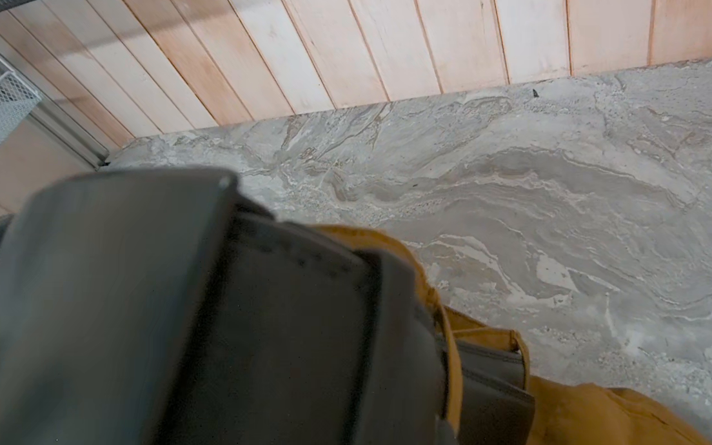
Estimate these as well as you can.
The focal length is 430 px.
[request] nearer the camera? the spot at pixel [215, 142] or the spot at pixel [669, 256]
[reply] spot at pixel [669, 256]
[request] How far apart, point to point, are the spot at pixel [27, 37] and the spot at pixel [381, 99]? Give it in centimeters. Leave out the unit.
[reply] 50.4
[request] Would you say the spot at pixel [448, 28] sits under 20cm away from the camera?
[reply] No
[request] Taking 140cm as the threshold, is the spot at pixel [27, 37] beyond it from the camera?
[reply] No
[request] Give the depth of the spot at pixel [85, 41] relative to the camera. Give it in centimeters. Leave out the unit.
[reply] 62.2
[request] Roughly how far is the spot at pixel [620, 199] from the spot at pixel [448, 28] in the actual scene? Give it in centimeters. Leave out the unit.
[reply] 23.6
